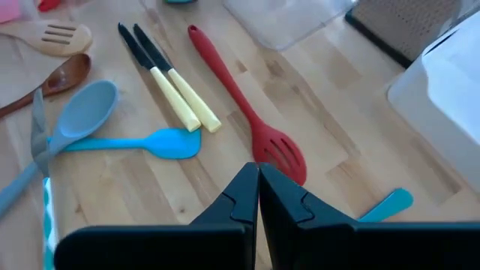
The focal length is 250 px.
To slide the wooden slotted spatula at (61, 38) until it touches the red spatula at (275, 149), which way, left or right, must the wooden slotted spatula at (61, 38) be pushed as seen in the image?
Right.

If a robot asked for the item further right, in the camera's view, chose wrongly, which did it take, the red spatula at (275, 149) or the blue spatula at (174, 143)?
The blue spatula.

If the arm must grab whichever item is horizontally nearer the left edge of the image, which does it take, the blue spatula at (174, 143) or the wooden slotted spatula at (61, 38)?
The wooden slotted spatula.

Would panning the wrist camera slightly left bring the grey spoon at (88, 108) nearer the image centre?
Yes.

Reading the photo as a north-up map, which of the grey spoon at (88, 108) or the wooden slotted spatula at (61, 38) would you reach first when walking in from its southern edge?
The grey spoon.

